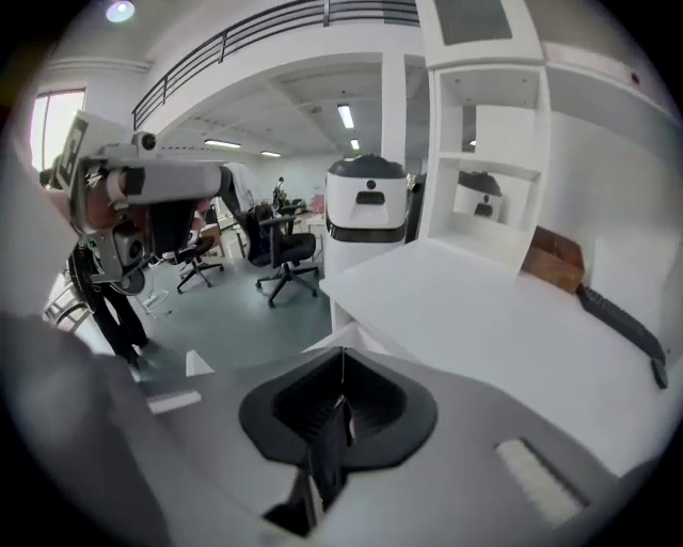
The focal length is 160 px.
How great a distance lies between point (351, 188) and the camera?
2.888 feet

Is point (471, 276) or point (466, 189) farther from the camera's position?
point (466, 189)

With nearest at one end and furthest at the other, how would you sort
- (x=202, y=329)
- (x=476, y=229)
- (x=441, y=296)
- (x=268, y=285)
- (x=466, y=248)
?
(x=441, y=296) → (x=466, y=248) → (x=476, y=229) → (x=202, y=329) → (x=268, y=285)

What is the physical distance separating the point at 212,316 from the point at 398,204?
5.537 feet

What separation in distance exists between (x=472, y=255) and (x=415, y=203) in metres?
1.06

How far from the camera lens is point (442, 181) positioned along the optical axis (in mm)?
404

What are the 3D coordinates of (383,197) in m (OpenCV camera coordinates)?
(0.241, -0.433, 0.896)

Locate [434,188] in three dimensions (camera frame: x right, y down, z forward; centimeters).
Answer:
(25.9, -23.0, 39.3)

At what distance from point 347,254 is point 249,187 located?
954 millimetres

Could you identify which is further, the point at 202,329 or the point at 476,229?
the point at 202,329

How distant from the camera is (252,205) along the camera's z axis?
3.727ft

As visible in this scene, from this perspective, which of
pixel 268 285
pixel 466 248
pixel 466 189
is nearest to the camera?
pixel 466 248

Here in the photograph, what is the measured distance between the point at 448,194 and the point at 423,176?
2.989ft

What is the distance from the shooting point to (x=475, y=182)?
0.80 meters

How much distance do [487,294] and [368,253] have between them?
83.2 cm

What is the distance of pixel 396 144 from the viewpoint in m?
1.34

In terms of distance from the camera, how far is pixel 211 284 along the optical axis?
1.55m

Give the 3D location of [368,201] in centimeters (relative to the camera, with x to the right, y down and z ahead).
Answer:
(15.3, -40.9, 91.5)

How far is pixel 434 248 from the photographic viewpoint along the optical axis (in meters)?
0.43

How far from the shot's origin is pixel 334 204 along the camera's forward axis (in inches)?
37.82

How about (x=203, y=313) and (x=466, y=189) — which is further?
(x=203, y=313)

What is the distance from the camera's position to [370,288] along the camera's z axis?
0.959 ft

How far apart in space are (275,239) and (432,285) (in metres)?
1.03
